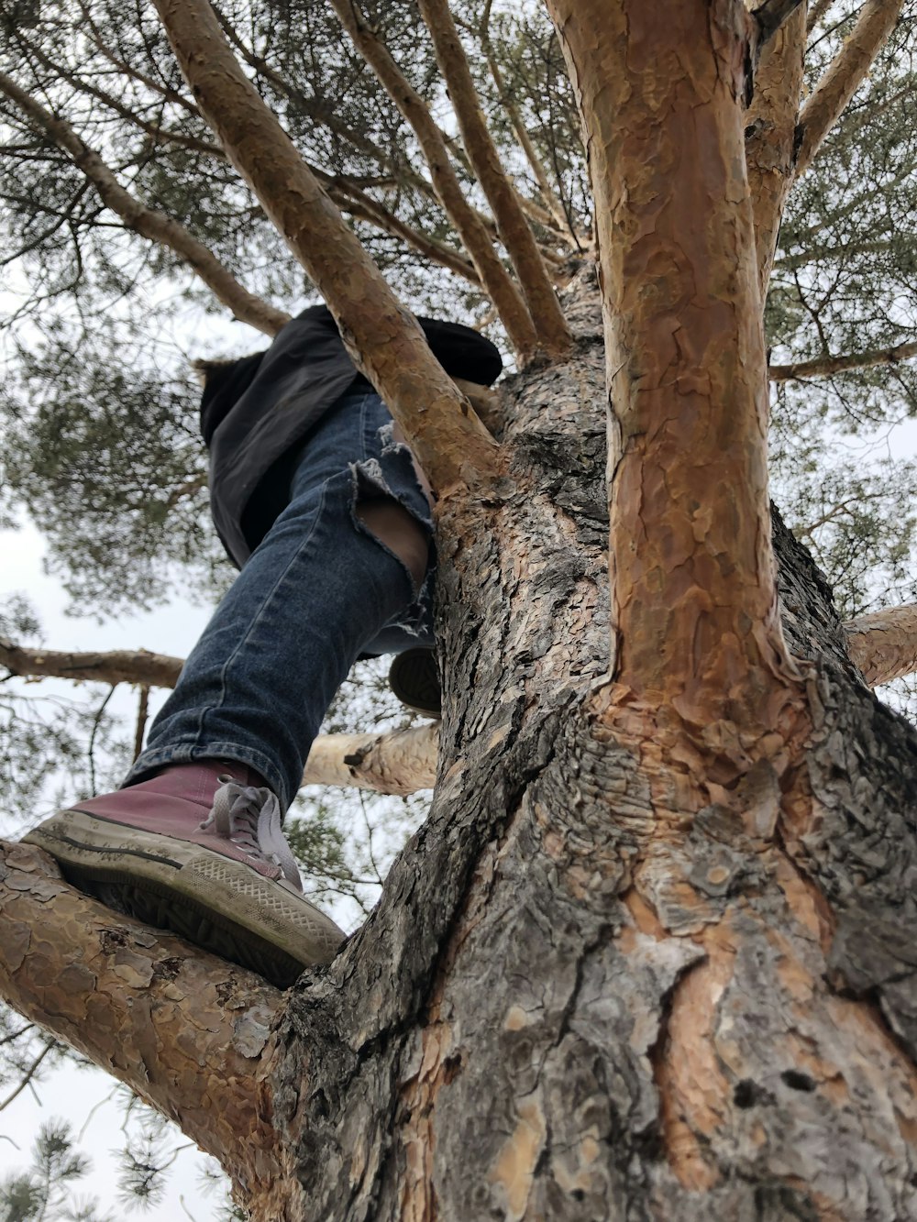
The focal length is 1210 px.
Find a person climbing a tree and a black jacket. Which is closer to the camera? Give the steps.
Person climbing a tree: at (274, 648), depth ~ 136.8 cm
Black jacket: at (293, 408), depth ~ 182.1 cm
Depths: 136.8 < 182.1
Closer to the camera: person climbing a tree
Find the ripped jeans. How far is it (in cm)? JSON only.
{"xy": [303, 610], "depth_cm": 142.7}
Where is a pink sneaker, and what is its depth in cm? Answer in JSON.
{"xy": [197, 865], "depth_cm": 110.6}
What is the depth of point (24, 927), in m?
1.07
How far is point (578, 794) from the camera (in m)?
0.93
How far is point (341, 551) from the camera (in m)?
1.51
